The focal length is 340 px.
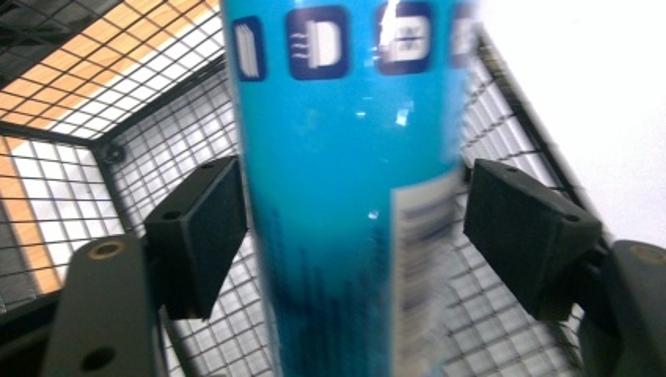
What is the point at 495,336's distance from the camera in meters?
0.180

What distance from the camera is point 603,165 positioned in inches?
6.94

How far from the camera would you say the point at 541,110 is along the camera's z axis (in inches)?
7.16

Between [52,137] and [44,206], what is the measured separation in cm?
5.4

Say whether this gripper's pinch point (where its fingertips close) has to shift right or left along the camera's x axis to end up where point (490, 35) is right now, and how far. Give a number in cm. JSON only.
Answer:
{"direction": "right", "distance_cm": 8.2}

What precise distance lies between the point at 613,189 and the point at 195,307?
204mm

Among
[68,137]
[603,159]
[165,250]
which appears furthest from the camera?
[68,137]

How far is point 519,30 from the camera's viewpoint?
0.185m

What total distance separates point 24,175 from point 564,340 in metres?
0.359

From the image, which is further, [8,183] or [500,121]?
[8,183]

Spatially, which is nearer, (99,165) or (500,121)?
(500,121)

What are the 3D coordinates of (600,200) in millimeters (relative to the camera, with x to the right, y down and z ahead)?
(140, 6, 176)

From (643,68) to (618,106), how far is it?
22mm

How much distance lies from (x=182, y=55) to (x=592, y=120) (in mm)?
237

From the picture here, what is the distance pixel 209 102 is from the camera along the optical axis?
0.230 meters

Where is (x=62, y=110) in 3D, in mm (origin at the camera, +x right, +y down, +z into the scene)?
(-194, -56, 241)

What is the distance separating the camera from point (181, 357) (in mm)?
214

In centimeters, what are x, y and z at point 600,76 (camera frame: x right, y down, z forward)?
(14.0, -5.9, 17.7)

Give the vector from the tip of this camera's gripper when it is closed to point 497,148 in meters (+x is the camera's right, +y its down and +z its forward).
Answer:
(0.084, -0.017, 0.077)

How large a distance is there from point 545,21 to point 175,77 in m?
0.228

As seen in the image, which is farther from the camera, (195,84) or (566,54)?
(195,84)

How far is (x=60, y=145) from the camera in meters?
0.228

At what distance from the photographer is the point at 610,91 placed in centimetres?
17.6

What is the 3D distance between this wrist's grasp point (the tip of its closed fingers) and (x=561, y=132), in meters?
0.140

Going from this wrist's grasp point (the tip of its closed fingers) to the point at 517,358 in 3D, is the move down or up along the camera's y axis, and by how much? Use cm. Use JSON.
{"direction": "down", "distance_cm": 9.4}

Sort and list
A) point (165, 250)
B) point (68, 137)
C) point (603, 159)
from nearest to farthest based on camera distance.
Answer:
point (165, 250) < point (603, 159) < point (68, 137)

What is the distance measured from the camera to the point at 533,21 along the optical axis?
183 millimetres
